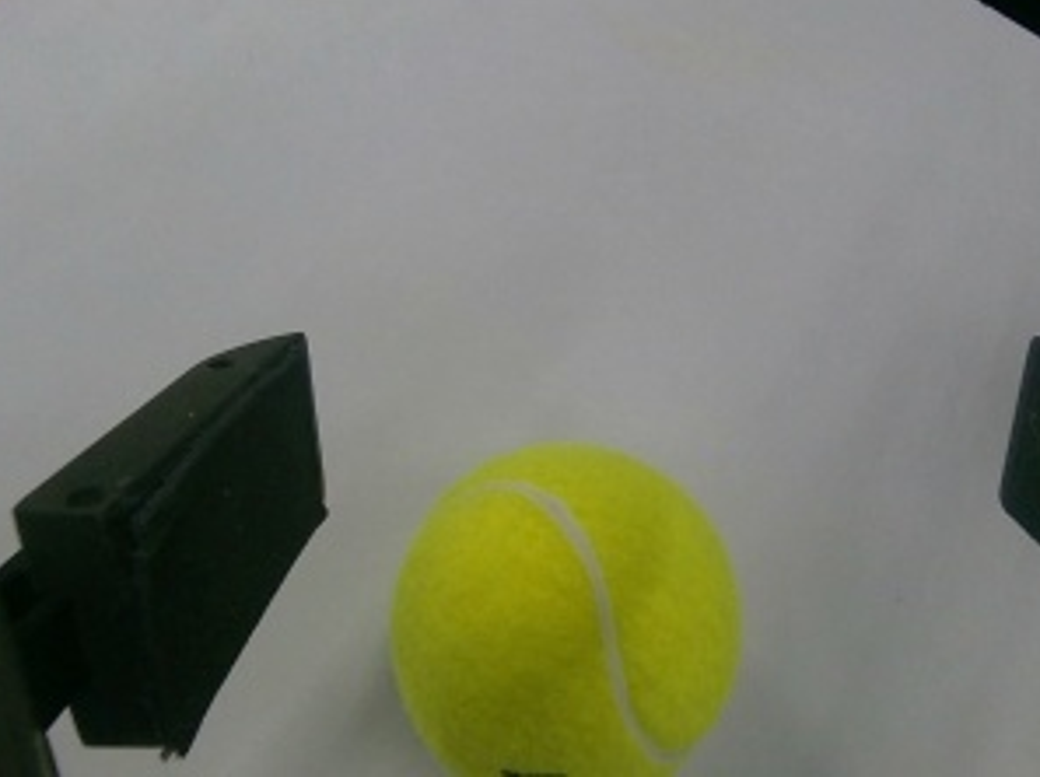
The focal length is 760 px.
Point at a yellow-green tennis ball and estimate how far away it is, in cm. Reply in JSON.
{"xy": [569, 610], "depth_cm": 11.9}
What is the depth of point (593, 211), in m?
0.236
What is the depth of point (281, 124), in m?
0.224
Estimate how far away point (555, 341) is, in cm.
21.4
